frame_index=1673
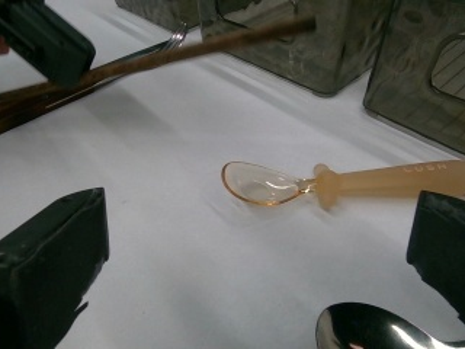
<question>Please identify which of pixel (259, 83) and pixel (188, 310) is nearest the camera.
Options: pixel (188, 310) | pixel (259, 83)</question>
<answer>pixel (188, 310)</answer>
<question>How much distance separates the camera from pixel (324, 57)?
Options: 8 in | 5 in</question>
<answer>8 in</answer>
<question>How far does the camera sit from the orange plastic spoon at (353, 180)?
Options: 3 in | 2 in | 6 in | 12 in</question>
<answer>6 in</answer>
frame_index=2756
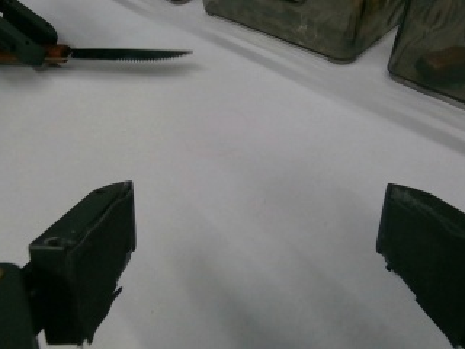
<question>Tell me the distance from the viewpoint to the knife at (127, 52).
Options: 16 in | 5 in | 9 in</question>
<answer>9 in</answer>
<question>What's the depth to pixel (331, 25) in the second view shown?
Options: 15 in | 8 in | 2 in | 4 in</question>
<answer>8 in</answer>
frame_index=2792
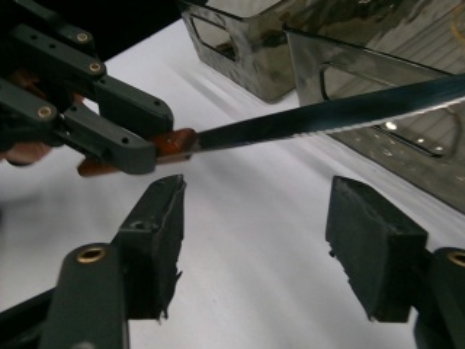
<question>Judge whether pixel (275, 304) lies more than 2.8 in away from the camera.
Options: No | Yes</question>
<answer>Yes</answer>
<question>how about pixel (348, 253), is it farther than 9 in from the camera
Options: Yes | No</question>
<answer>No</answer>
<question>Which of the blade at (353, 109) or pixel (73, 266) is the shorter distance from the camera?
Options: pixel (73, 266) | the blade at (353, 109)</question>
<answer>pixel (73, 266)</answer>
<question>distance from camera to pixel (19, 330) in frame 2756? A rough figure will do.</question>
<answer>2 in.</answer>
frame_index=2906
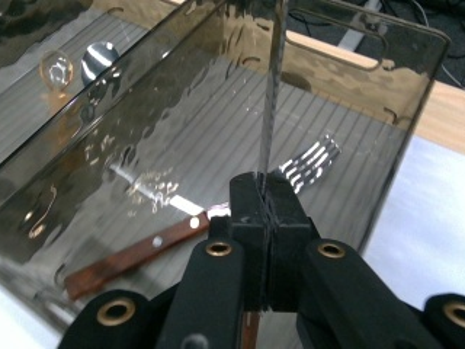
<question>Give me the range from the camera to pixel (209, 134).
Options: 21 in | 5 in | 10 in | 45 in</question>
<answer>10 in</answer>
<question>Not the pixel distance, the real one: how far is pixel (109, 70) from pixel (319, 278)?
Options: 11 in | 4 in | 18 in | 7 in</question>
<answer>7 in</answer>
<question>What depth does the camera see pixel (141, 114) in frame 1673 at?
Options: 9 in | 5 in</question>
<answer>9 in</answer>
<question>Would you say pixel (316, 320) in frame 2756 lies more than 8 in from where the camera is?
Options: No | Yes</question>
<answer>No</answer>
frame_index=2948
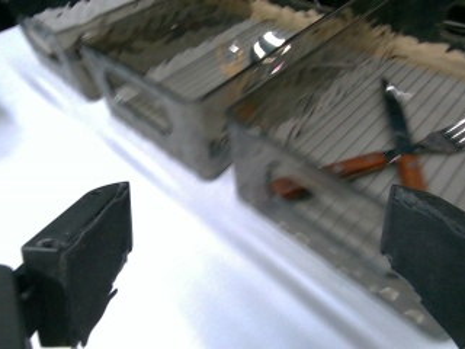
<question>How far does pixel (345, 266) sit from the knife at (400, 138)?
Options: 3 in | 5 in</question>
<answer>5 in</answer>
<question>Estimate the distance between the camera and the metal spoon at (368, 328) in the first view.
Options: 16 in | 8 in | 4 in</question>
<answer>4 in</answer>
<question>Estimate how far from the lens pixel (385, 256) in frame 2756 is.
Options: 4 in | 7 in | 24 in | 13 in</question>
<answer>4 in</answer>
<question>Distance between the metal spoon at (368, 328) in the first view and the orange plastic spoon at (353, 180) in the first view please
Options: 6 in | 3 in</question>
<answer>3 in</answer>
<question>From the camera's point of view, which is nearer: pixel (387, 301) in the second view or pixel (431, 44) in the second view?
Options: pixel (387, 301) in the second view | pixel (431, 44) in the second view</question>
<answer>pixel (387, 301) in the second view</answer>
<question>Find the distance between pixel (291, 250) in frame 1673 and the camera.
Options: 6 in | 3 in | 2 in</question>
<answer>6 in</answer>
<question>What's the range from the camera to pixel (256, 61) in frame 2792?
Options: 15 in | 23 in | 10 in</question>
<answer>10 in</answer>
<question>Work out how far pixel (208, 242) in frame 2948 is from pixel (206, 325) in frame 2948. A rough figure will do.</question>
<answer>2 in.</answer>
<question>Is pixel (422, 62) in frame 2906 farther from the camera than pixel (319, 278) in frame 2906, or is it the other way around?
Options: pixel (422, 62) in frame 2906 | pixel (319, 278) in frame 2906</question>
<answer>pixel (422, 62) in frame 2906</answer>
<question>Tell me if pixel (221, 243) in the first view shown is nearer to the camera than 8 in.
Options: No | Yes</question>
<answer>Yes</answer>
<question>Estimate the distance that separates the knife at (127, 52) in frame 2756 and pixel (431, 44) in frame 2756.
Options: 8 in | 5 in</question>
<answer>8 in</answer>
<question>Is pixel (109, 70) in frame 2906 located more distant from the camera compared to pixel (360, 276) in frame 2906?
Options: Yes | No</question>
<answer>Yes</answer>
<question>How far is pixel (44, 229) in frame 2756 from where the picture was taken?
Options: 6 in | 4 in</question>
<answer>6 in</answer>
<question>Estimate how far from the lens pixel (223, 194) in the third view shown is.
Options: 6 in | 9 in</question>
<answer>9 in</answer>
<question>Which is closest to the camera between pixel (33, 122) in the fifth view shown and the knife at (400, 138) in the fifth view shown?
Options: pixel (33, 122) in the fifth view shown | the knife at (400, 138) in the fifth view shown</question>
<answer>the knife at (400, 138) in the fifth view shown</answer>
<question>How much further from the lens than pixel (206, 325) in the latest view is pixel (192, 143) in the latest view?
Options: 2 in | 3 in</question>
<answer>2 in</answer>
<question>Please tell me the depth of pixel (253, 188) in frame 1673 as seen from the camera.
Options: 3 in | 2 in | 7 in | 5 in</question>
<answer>7 in</answer>
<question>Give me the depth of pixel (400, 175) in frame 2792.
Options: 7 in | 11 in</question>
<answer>7 in</answer>
